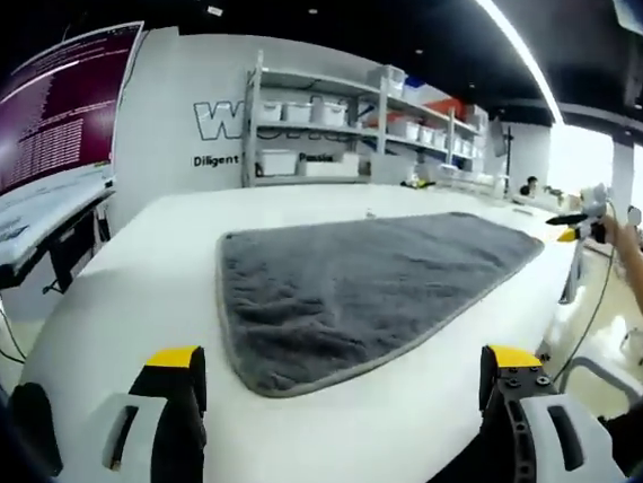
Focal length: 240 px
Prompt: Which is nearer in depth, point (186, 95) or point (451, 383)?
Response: Point (451, 383).

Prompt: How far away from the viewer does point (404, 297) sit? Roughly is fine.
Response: Roughly 0.2 metres.

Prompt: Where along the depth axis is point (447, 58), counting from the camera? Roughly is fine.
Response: Maybe 2.5 metres.

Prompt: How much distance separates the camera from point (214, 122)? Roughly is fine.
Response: Maybe 2.3 metres.

